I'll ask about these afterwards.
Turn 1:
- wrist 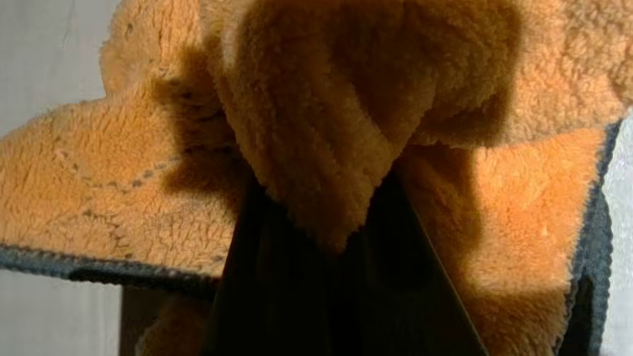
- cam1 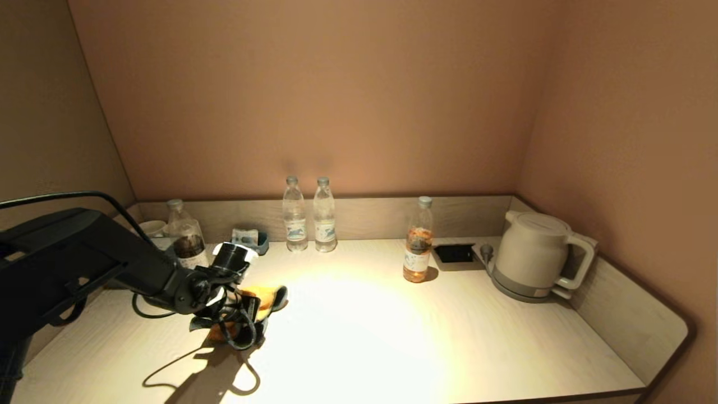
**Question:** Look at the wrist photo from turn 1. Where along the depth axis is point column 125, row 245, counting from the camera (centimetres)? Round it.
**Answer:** 14 centimetres from the camera.

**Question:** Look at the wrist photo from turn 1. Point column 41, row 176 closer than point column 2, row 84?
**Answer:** yes

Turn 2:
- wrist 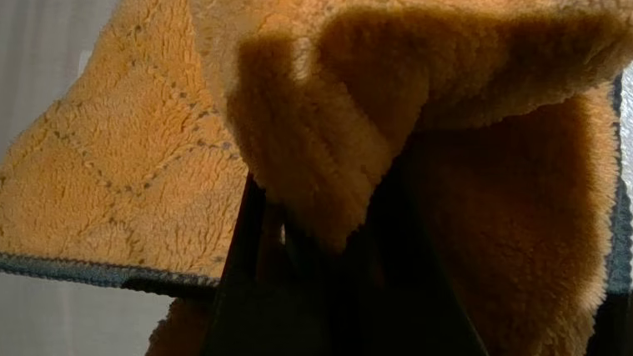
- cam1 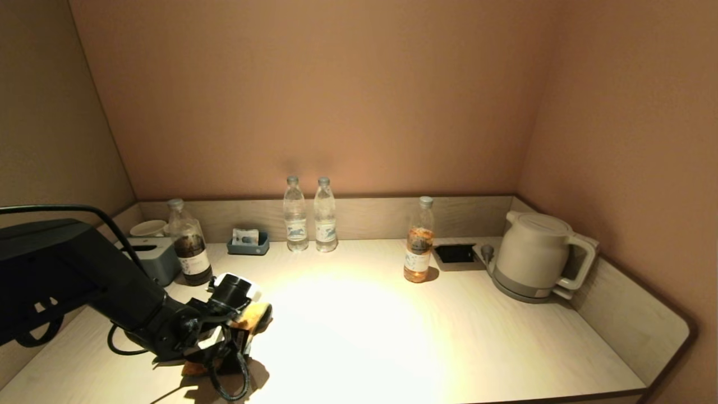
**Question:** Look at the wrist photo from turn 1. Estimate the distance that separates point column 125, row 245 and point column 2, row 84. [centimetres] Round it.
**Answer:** They're about 7 centimetres apart.

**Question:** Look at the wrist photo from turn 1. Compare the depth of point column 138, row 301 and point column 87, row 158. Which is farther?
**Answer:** That's point column 138, row 301.

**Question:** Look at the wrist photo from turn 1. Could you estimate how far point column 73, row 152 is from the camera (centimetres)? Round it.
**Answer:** That's 14 centimetres.

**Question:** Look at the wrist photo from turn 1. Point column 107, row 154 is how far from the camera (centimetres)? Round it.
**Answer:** Approximately 13 centimetres.

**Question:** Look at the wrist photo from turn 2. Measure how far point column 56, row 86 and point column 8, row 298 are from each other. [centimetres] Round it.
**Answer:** roughly 8 centimetres

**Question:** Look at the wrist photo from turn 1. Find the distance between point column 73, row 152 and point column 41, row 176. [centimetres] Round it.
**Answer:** ~1 centimetre

